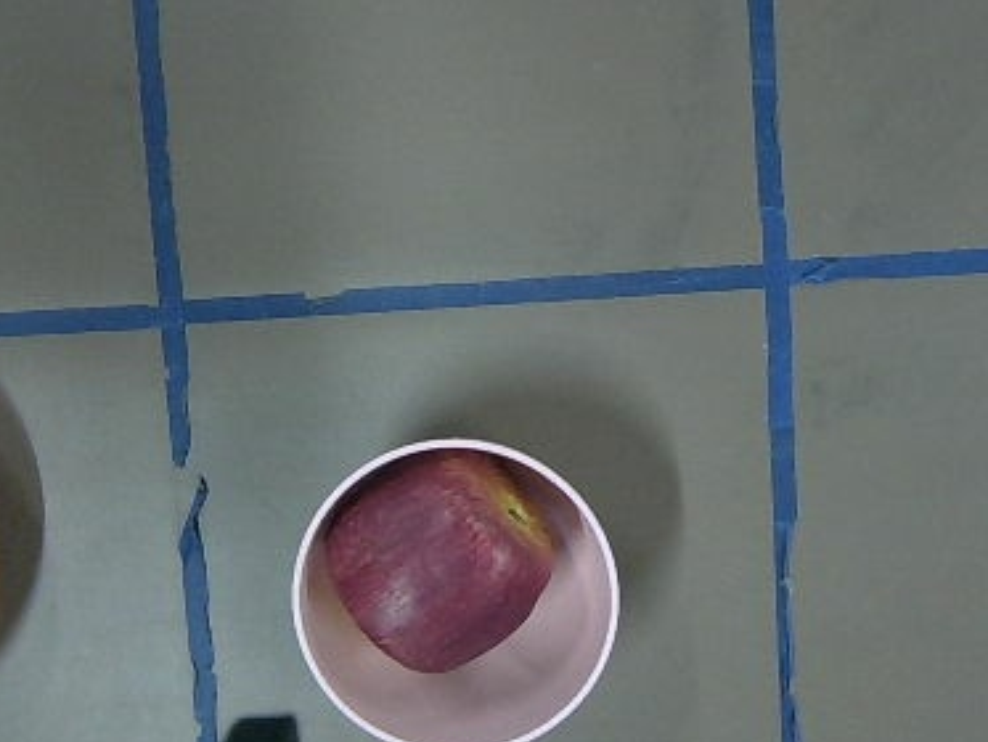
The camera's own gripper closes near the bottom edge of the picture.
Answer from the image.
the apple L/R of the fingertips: left
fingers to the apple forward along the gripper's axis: 29.7 centimeters
